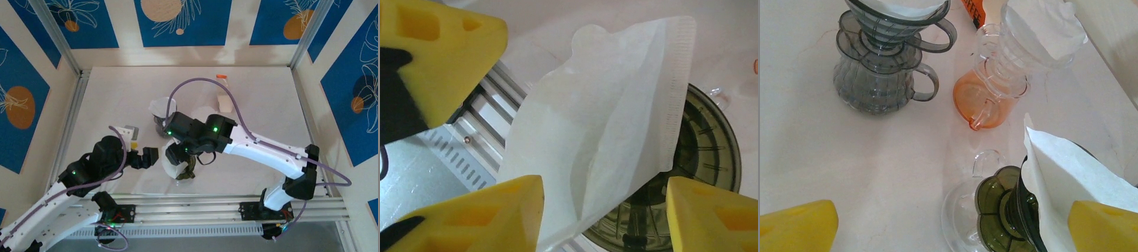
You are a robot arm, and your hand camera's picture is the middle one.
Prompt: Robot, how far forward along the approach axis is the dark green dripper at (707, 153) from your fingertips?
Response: About 0.060 m

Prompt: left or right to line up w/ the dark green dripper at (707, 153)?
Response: Right

